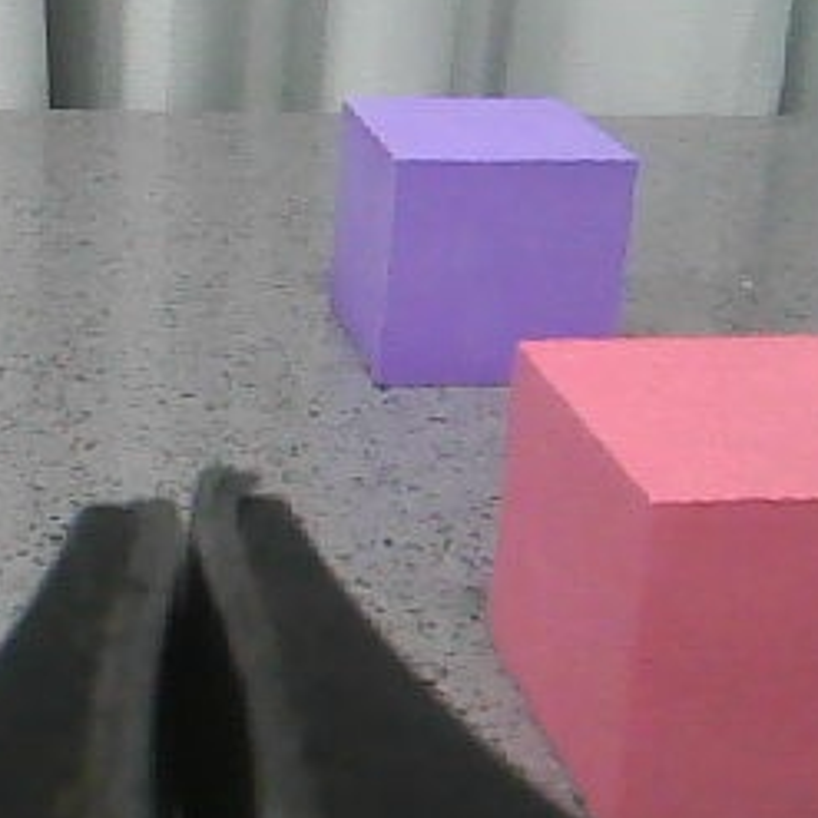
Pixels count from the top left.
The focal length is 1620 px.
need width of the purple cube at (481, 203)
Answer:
About 7.7 cm.
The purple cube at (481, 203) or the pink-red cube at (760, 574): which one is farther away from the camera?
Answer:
The purple cube is the more distant one.
